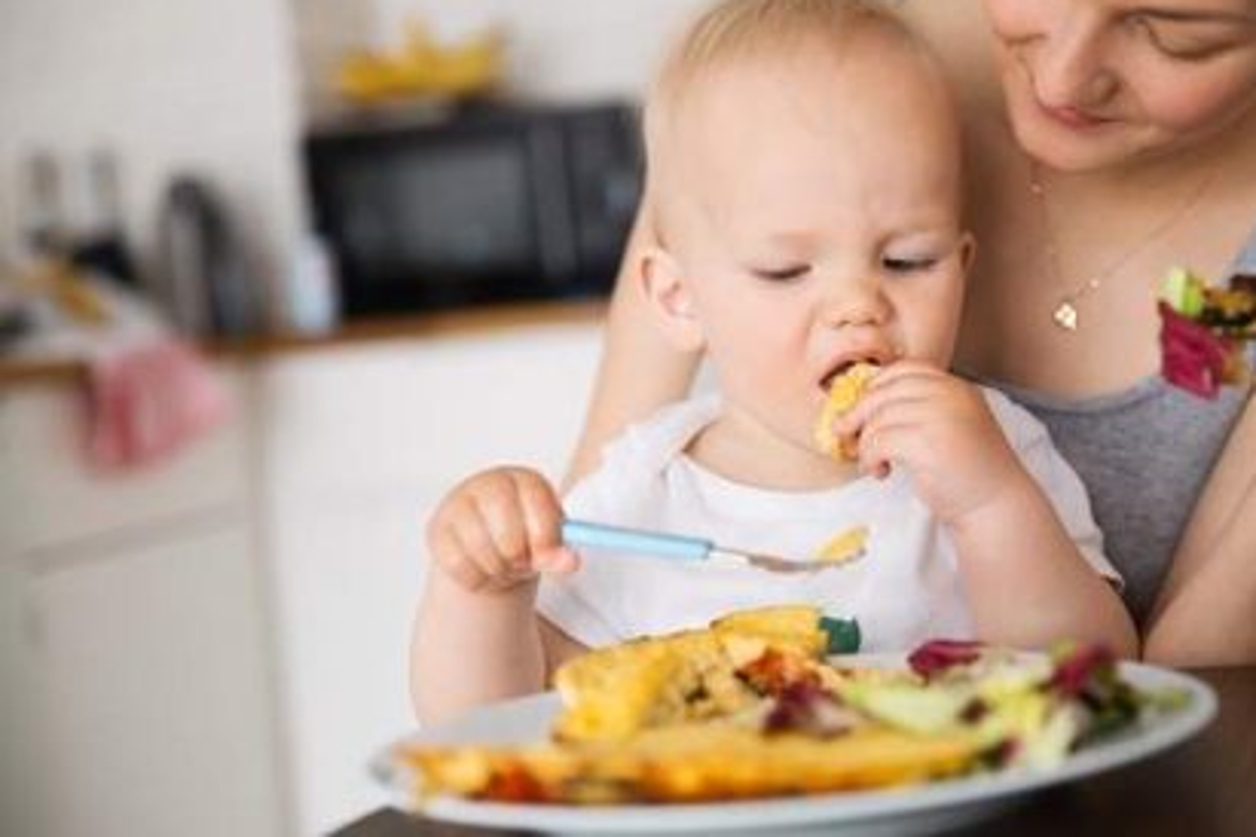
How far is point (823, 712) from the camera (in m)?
0.703
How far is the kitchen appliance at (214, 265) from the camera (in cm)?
355.7
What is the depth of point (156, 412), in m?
3.203
